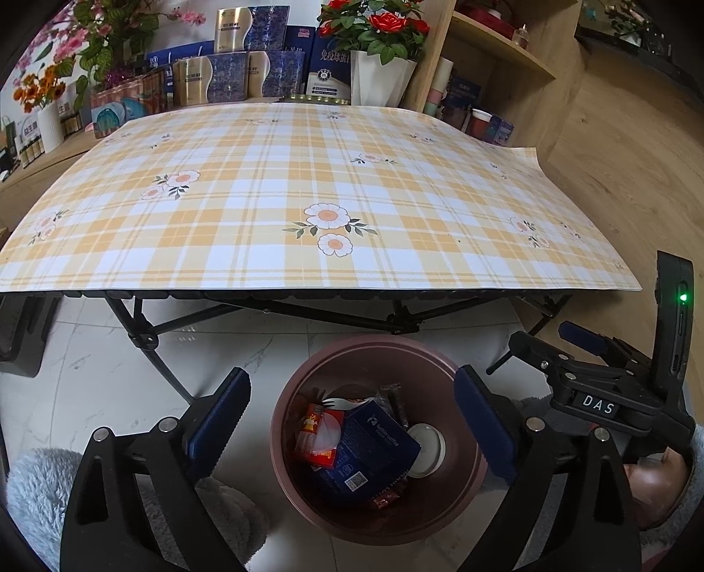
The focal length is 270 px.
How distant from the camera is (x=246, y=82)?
58.6 centimetres

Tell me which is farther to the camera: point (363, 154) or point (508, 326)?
point (508, 326)

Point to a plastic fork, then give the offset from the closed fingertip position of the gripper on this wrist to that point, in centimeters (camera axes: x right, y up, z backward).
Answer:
[339,403], offset (-1.7, -14.8, -29.1)

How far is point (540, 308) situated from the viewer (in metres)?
0.463

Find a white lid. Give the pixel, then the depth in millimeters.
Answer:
(424, 448), 359 millimeters

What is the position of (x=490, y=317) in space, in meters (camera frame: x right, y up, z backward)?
(0.501, -0.090, -0.872)

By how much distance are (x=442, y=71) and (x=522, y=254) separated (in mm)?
606

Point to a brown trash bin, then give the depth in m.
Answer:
[366, 342], 0.341 m

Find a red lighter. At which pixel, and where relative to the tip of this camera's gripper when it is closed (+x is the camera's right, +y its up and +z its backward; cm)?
(310, 432), offset (-5.4, -15.8, -20.5)

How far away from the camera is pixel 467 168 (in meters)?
0.410

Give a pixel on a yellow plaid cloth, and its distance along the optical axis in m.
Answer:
[352,197], 0.256 m

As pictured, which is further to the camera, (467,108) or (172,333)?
(467,108)

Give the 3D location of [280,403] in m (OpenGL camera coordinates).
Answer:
(-0.074, -0.118, -0.267)

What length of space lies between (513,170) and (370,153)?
15.80 inches

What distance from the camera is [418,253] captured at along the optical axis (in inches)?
8.63

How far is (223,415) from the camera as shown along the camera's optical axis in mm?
80

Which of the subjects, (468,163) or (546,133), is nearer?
(468,163)

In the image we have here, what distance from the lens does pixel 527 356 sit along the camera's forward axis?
15.5cm

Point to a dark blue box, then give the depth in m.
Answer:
(374, 448), 0.347 m

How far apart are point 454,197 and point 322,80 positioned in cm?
71.9

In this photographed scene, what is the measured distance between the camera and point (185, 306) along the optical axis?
26.55 inches

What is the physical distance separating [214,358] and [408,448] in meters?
0.510

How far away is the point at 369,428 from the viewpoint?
371 mm
